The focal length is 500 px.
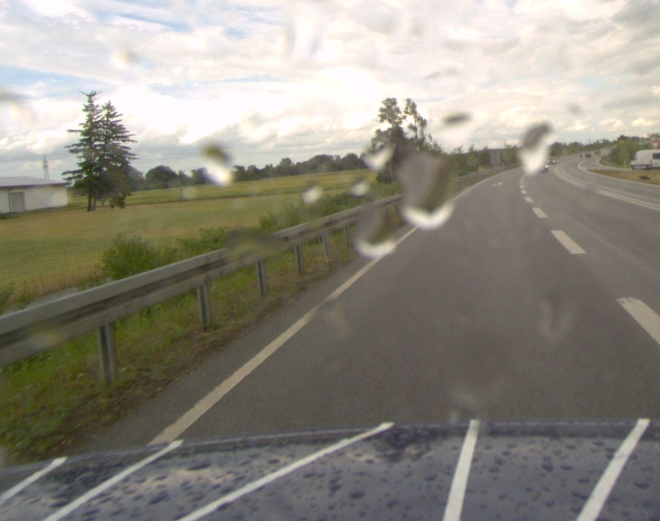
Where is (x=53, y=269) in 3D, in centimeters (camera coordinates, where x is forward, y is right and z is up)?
(2703, -1153, -7)

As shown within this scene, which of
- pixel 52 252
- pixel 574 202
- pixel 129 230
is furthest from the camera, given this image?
pixel 129 230

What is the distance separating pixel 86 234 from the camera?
152ft

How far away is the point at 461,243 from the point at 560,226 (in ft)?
11.5

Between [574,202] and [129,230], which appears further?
[129,230]

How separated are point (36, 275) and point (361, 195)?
15.9 metres

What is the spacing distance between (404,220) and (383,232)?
8.79 ft

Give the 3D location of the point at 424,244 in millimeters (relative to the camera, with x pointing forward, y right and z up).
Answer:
(10787, 2078, 294)

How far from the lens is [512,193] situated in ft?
83.5

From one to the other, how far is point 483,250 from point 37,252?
1257 inches

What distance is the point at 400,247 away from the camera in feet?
35.1

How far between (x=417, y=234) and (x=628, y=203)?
1026 cm

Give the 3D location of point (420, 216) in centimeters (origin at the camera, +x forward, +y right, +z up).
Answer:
(1687, 312, 142)

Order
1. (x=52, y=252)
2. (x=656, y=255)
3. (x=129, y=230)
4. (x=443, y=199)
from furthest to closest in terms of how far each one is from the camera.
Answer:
(x=129, y=230), (x=52, y=252), (x=443, y=199), (x=656, y=255)

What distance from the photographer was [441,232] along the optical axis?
41.1ft

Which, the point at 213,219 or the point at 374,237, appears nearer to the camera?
the point at 374,237

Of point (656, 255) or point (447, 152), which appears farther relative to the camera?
point (447, 152)

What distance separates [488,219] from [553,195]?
9866 mm

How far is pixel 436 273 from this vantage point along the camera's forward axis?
7.91 m

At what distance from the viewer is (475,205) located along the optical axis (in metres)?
19.1

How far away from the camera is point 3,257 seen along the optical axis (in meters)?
34.6

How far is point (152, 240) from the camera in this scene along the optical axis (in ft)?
112

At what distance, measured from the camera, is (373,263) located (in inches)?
364
